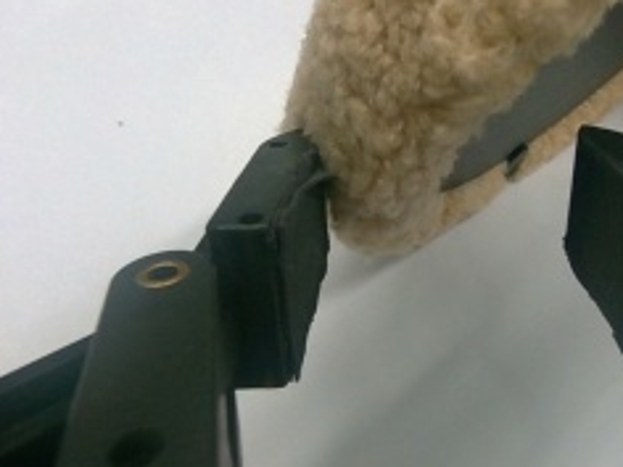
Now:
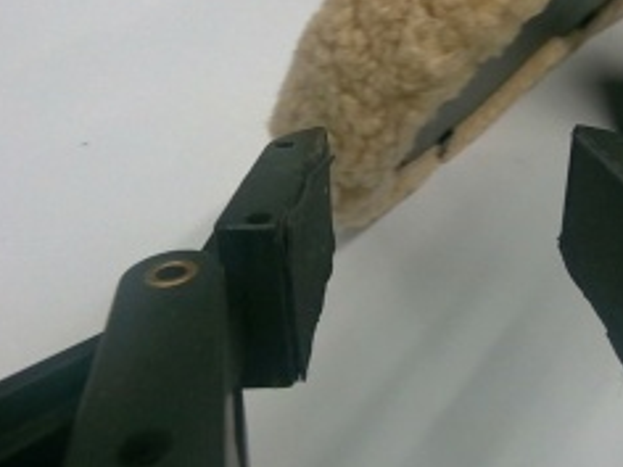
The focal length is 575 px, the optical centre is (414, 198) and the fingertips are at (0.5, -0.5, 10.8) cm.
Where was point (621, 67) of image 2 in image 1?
out of view
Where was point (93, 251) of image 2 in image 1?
[115, 247]
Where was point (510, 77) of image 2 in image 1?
[604, 85]
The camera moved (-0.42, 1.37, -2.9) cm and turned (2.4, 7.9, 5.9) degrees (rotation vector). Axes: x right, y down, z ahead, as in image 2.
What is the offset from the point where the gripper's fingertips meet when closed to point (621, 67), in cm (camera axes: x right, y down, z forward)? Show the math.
Same point in image 1: out of view, so can't triangulate
Depth ≈ 25.2 cm
Right of the camera = (x - centre x) × depth / focal length = (621 - 414) × 25.2 / 575 = 9.1 cm
Down from the camera = (y - centre y) × depth / focal length = (67 - 198) × 25.2 / 575 = -5.7 cm
From the fingertips = (right, down, depth) - fingertips = (9.1, -5.7, 25.2) - (0.5, -0.5, 10.8) = (8.6, -5.2, 14.4) cm
Between the fingers? no
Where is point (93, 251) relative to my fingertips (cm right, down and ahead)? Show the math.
Same point in image 1: (115, 247)
Lens distortion: small
With the camera's turn undone = (115, 247) rotated by (-2.4, -7.9, -5.9) degrees = (13, 314)
Disparity in x = 13 - 93 = -80 px
Pixels from centre = 13 - 414 = -401 px
Depth = (focal length × move right - pixels from centre × move ahead) / disparity = (575 × (-0.42) - (-401) × (-2.9)) / (-80) = (-241.5 - 1162.9) / (-80) = -1404.4 / (-80) = 17.6 cm
Right of the camera = (x - centre x) × depth / focal length = (93 - 414) × 17.6 / 575 = -9.8 cm
Down from the camera = (y - centre y) × depth / focal length = (251 - 198) × 17.6 / 575 = 1.6 cm
From the fingertips = (right, down, depth) - fingertips = (-9.8, 1.6, 17.6) - (0.5, -0.5, 10.8) = (-10.3, 2.1, 6.8) cm
Between the fingers? no
